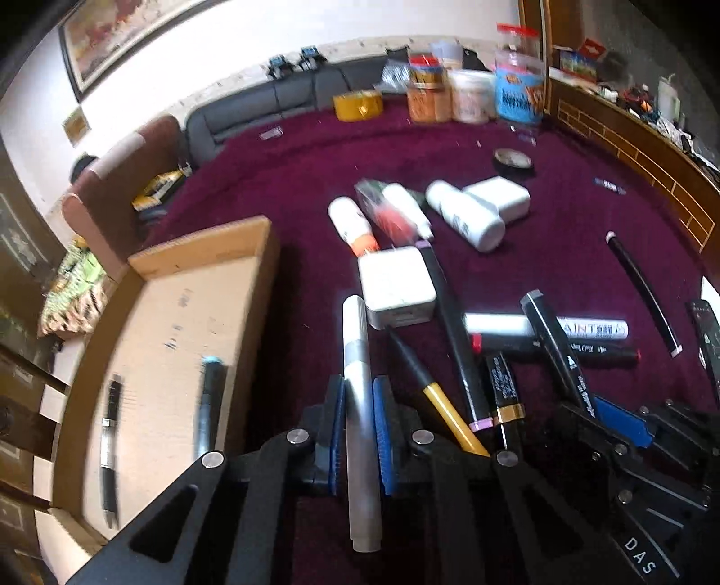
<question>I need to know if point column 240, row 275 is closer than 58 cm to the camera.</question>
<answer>yes</answer>
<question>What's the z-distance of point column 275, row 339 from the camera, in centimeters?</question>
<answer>It's about 20.0 cm away.</answer>
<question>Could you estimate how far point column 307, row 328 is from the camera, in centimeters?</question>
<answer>Approximately 20.2 cm.</answer>
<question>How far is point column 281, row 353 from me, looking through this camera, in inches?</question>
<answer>Its depth is about 7.5 in.</answer>
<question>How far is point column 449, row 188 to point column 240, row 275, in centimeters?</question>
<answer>About 21.5 cm apart.</answer>
